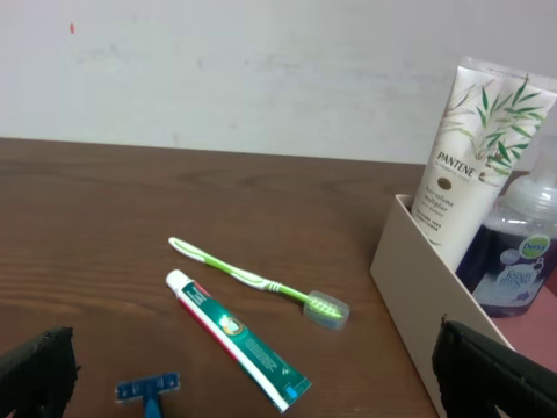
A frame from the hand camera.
Query: Suppose someone nudged the tube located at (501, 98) closer to the gripper. In the camera's view, would it shift left or right?
Result: left
Query: If a scanner read this picture from top to bottom, which of the bottle located at (527, 233) or the tube would get scanned last?
Result: the bottle
Query: Working up from the photo's lower edge, would the bottle located at (527, 233) be met later than the tube?
Result: no
Query: A crop window starts centred on the image; to move it farther from the tube, should it slide right or left?
Result: left
